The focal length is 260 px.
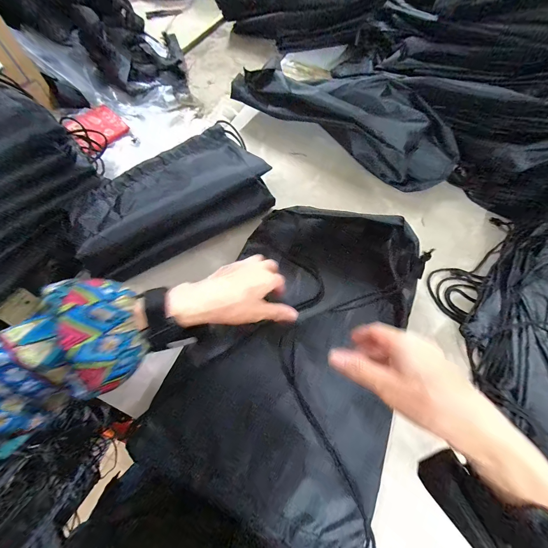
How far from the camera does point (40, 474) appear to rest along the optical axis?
0.528m

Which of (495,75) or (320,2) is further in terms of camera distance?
(320,2)

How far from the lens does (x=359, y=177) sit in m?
0.499

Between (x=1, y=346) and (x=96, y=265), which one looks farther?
(x=96, y=265)

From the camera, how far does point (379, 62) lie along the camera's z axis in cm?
53.3

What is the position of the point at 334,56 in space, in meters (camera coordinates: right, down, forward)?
(0.152, -0.547, 0.650)

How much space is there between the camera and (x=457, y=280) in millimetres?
409

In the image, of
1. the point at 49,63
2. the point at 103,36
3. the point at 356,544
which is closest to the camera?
the point at 356,544

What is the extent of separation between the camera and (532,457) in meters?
0.154

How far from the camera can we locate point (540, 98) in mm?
382

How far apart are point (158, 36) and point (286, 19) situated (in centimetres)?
32.2

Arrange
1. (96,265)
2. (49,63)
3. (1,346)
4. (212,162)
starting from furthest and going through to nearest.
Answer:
(49,63), (212,162), (96,265), (1,346)

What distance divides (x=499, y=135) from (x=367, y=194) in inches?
8.70

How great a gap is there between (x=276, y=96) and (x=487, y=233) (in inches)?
17.68

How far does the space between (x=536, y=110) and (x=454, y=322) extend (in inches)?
13.62

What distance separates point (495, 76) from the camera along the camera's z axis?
0.408 m

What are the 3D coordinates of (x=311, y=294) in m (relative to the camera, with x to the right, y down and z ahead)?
(0.056, 0.031, 0.386)

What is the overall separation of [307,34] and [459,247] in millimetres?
619

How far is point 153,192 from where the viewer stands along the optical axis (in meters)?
0.376

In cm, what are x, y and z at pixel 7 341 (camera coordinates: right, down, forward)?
(-21.4, 5.4, 20.7)

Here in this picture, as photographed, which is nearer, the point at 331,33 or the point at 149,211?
the point at 149,211

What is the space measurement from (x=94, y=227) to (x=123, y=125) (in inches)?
12.83

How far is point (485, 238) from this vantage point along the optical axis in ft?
1.478
